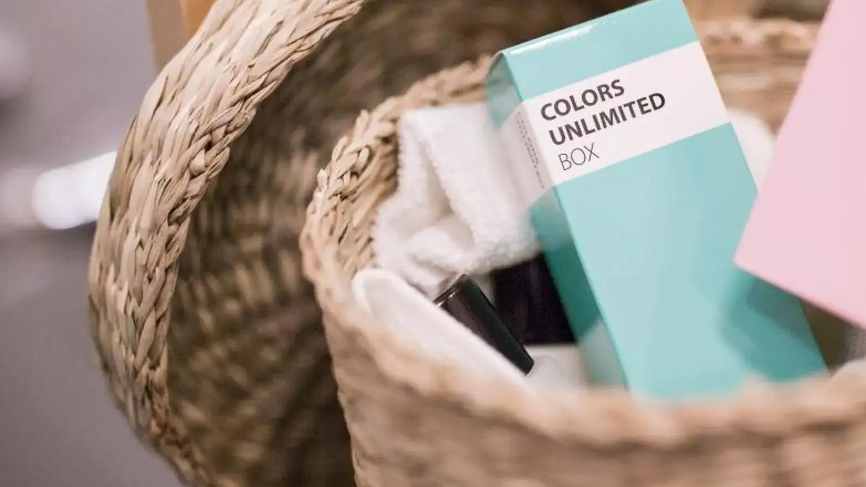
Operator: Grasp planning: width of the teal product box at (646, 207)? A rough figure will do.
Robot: 60 mm
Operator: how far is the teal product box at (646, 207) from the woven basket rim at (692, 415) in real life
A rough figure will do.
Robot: 103 mm
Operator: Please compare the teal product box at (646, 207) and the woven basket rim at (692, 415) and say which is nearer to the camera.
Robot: the woven basket rim
